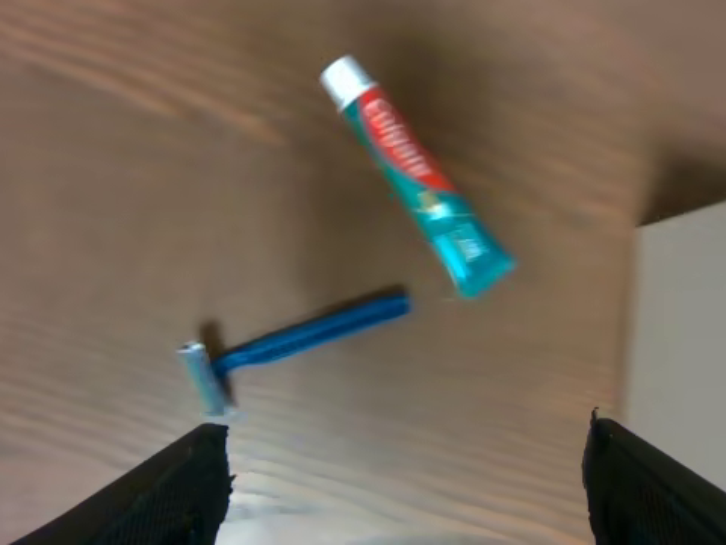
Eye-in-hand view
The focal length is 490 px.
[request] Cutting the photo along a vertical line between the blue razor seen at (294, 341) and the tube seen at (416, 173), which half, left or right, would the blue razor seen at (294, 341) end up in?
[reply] Left
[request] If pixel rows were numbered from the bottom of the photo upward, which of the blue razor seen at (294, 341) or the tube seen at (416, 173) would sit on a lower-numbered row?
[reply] The blue razor
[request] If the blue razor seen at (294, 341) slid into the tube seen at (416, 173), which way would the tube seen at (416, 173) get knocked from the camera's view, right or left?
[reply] Right
